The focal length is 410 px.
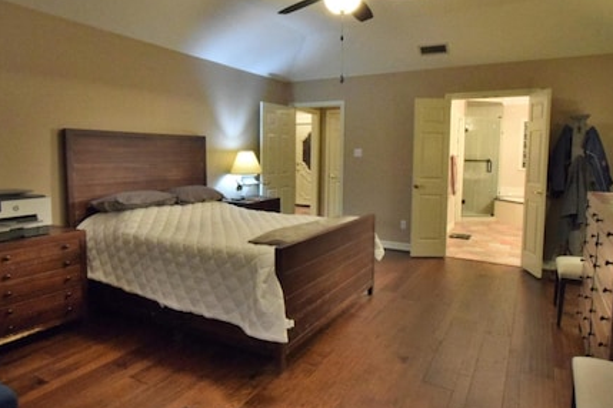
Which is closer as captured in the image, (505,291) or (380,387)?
(380,387)

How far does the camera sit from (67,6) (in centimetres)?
317

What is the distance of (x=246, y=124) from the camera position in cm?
541

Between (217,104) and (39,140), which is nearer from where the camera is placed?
(39,140)

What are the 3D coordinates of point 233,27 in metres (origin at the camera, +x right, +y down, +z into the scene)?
(-0.81, -1.96, 4.41)

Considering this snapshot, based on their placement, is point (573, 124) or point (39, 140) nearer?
point (39, 140)

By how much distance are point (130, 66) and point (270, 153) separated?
2.26 metres

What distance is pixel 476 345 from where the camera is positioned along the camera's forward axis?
292 centimetres

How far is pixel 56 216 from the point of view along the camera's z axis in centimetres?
345

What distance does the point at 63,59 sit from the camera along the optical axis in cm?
331

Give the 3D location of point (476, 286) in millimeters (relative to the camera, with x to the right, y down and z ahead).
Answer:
(1721, 822, 4190)

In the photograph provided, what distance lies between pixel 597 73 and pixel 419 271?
117 inches

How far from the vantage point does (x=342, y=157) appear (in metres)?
5.98

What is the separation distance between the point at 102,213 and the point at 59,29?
155 cm

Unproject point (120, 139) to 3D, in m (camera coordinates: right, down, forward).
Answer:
(-1.75, -0.62, 3.80)

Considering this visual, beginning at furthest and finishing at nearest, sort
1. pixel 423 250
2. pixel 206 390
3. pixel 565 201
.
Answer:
pixel 423 250
pixel 565 201
pixel 206 390

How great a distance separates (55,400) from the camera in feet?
7.37

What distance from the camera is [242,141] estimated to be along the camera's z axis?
5368mm

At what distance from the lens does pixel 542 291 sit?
4036 mm

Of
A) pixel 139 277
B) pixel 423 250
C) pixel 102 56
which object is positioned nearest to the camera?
pixel 139 277

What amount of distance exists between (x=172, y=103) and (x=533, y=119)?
13.2ft

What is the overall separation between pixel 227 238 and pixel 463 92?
3798mm

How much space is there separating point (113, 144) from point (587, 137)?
485 cm
